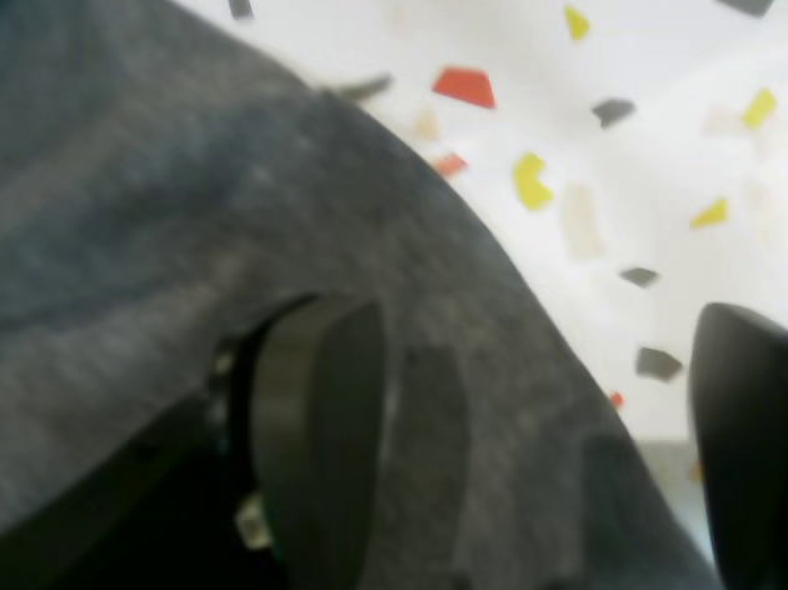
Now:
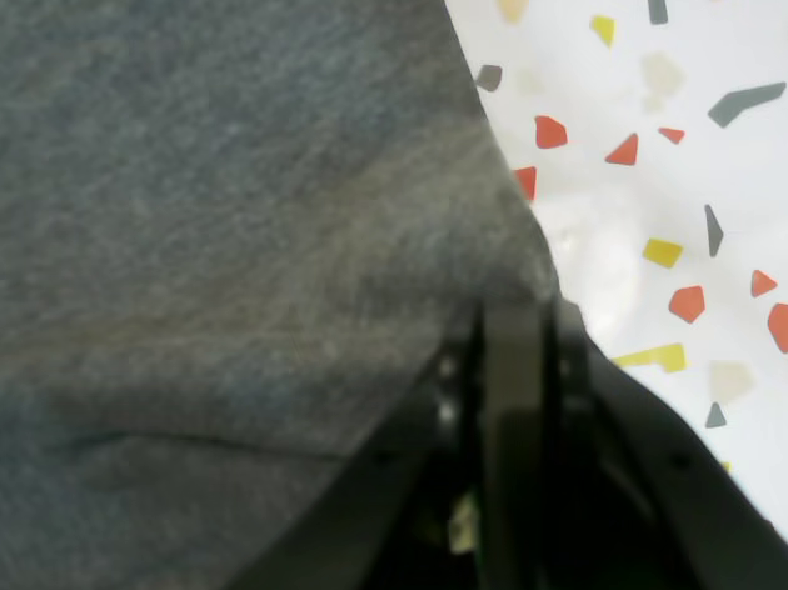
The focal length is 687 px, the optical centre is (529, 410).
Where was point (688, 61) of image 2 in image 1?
[286, 56]
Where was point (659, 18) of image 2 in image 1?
[242, 11]
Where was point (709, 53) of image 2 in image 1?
[304, 48]
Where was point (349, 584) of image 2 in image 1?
on the gripper
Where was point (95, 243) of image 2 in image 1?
out of view
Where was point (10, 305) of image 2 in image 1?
out of view
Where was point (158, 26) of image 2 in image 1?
out of view
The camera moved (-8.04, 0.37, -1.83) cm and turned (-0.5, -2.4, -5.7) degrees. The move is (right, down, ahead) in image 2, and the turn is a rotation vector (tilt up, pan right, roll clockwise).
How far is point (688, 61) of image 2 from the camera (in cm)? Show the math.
Same point in image 1: (286, 56)
Lens distortion: small
Corrected for the turn = (286, 56) rotated by (0.5, 2.4, 5.7) degrees = (353, 32)
Disparity in x = 353 − 688 = -335 px
Pixels from centre = 353 − 529 = -176 px
Depth = (focal length × move right − pixels from centre × move ahead) ÷ disparity = (687 × (-8.04) − (-176) × (-1.83)) ÷ (-335) = (-5523.48 − 322.08) ÷ (-335) = -5845.56 ÷ (-335) = 17.4 cm
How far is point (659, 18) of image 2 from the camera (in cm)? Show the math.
Same point in image 1: (242, 11)
Lens distortion: small
Corrected for the turn = (242, 11) rotated by (0.5, 2.4, 5.7) degrees = (314, -16)
Disparity in x = 314 − 659 = -345 px
Pixels from centre = 314 − 529 = -215 px
Depth = (focal length × move right − pixels from centre × move ahead) ÷ disparity = (687 × (-8.04) − (-215) × (-1.83)) ÷ (-345) = (-5523.48 − 393.45) ÷ (-345) = -5916.93 ÷ (-345) = 17.2 cm
